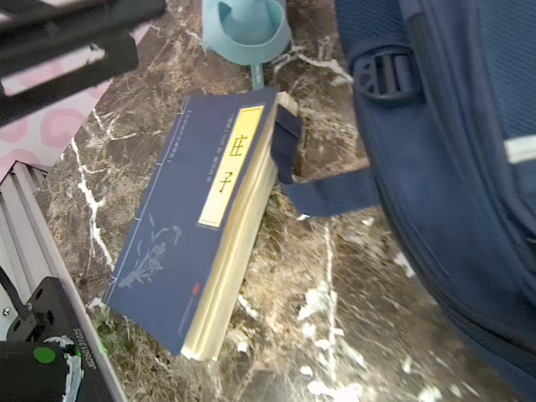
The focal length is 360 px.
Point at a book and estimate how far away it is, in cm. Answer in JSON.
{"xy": [181, 263], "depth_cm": 26.0}
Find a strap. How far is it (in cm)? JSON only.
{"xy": [332, 196], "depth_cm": 23.7}
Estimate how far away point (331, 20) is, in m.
0.305
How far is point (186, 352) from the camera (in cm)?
22.7
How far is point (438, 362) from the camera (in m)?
0.187
